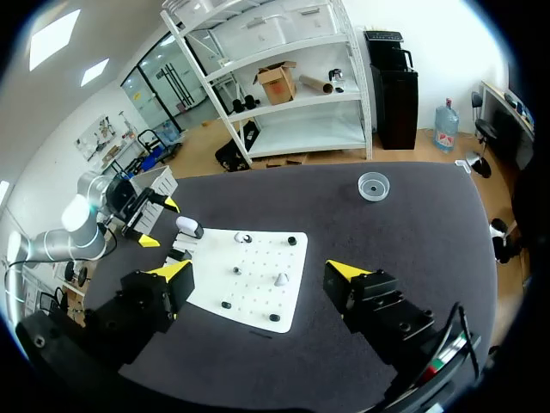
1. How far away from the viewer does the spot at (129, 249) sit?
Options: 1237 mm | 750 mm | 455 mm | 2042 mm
455 mm
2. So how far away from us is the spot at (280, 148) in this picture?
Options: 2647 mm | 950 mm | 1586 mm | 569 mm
1586 mm
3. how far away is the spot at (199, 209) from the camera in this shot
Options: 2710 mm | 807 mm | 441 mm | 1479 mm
441 mm
